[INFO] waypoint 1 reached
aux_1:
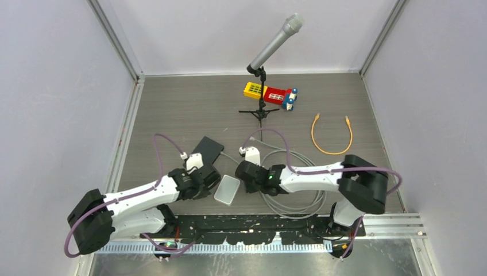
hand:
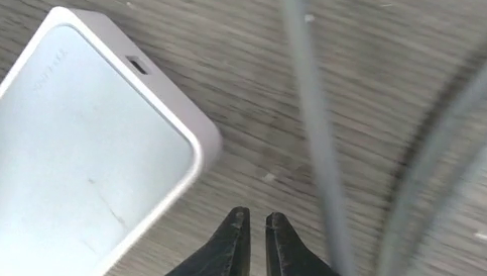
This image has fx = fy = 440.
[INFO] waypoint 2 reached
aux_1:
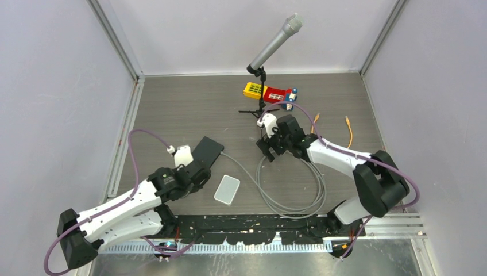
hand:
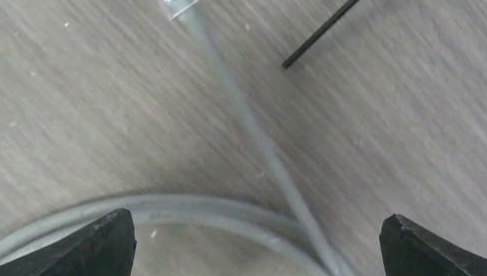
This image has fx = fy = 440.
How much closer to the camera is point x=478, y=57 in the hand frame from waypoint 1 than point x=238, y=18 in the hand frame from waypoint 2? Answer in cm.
6.1
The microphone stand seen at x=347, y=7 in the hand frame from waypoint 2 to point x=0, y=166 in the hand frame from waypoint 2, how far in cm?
16.4
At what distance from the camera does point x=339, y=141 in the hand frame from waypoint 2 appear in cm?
20.2
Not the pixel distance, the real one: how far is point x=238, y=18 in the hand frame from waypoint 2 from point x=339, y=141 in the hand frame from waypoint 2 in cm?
7.2
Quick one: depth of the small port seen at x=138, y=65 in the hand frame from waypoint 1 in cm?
14.8
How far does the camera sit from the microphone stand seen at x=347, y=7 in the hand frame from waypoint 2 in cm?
18.3
